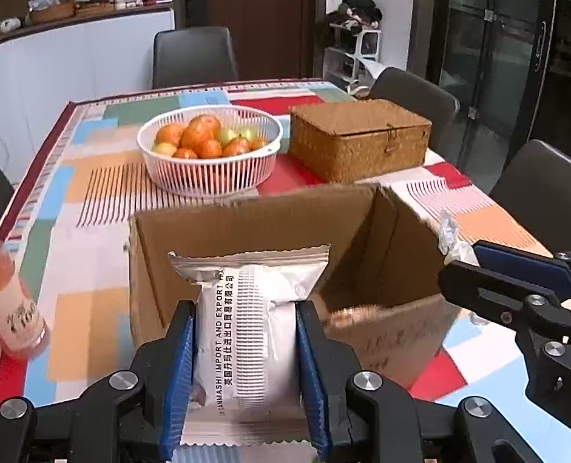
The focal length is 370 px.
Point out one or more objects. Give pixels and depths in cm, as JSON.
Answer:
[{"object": "open brown cardboard box", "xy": [284, 221], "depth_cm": 34.2}, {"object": "sealed snack packet", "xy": [246, 339], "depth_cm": 9.9}]

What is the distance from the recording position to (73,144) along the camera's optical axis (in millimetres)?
755

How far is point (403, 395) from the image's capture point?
0.078 metres

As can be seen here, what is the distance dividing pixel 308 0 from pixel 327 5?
150 mm

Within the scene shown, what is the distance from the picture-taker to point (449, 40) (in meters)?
1.680

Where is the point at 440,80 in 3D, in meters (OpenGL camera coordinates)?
(0.885, 0.827, -1.841)

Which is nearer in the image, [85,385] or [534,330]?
[534,330]

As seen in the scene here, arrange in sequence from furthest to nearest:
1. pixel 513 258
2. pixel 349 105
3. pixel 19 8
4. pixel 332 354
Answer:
pixel 19 8, pixel 349 105, pixel 513 258, pixel 332 354

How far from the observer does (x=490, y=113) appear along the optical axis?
156.0cm

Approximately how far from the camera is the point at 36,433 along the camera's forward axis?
59mm

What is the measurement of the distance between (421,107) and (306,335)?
92.8 centimetres

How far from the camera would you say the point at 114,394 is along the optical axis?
7.0cm

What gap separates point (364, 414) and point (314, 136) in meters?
0.604

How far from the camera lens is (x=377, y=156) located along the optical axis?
2.142 ft

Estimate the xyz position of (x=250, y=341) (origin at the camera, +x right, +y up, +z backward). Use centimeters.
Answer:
(-0.9, -3.0, -9.9)

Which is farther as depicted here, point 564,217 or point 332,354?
point 564,217

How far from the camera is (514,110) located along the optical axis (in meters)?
1.410

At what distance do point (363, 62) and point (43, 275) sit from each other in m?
2.104
